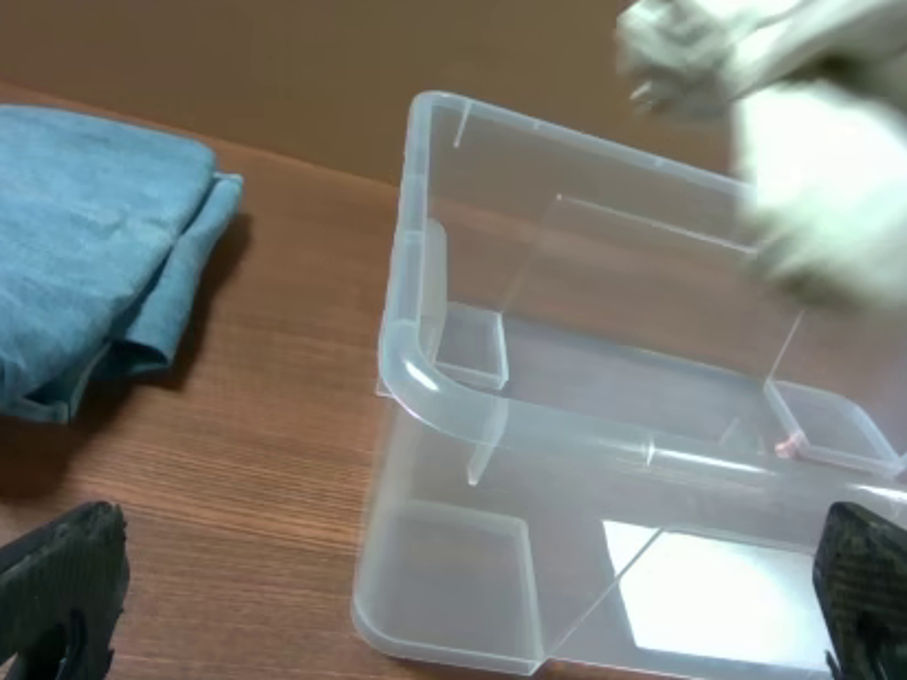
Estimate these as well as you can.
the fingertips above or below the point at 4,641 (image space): Above
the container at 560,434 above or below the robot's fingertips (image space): Above
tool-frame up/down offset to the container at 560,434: Down: 4.6cm
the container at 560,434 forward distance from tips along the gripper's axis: 8.1cm
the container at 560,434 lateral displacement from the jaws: Right: 2.2cm
